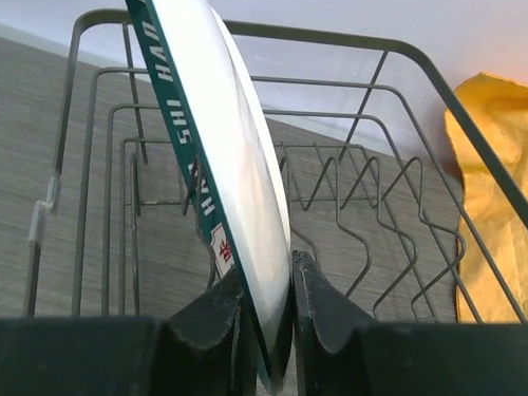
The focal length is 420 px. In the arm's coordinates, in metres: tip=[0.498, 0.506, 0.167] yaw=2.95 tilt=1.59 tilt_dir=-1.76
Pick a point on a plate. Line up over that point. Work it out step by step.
Plate: at (213, 117)
Where the gripper would land: (235, 385)
Error right in the picture ≈ -0.027 m
Error up in the picture ≈ -0.005 m, ignoring height (the point only appears above the landing spot because of the viewpoint)
Picture right, in the arm's axes = (cos(yaw), sin(yaw)) = (cos(2.95), sin(2.95)) = (-0.982, 0.190)
Picture up, in the arm's axes = (-sin(yaw), cos(yaw)) = (-0.190, -0.982)
Move = error right × picture right + error up × picture up = -0.027 × (-0.982, 0.190) + (-0.005) × (-0.190, -0.982) = (0.027, 0.000) m
Target = tip + move = (0.498, 0.506) + (0.027, 0.000) = (0.525, 0.506) m
Distance to move = √(0.027² + 0.000²) = 0.027 m
Lined up to begin with (within 0.02 m)? 0.027 ≥ 0.02, so no
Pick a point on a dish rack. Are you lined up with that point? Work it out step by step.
Dish rack: at (338, 187)
Where the gripper would land: (235, 385)
Error right in the picture ≈ 0.073 m
Error up in the picture ≈ 0.162 m
Picture right, in the arm's axes = (cos(yaw), sin(yaw)) = (cos(2.95), sin(2.95)) = (-0.982, 0.190)
Picture up, in the arm's axes = (-sin(yaw), cos(yaw)) = (-0.190, -0.982)
Move = error right × picture right + error up × picture up = 0.073 × (-0.982, 0.190) + 0.162 × (-0.190, -0.982) = (-0.102, -0.145) m
Target = tip + move = (0.498, 0.506) + (-0.102, -0.145) = (0.396, 0.361) m
Distance to move = √((-0.102)² + (-0.145)²) = 0.177 m
Lined up (within 0.02 m)? 0.177 ≥ 0.02, so no
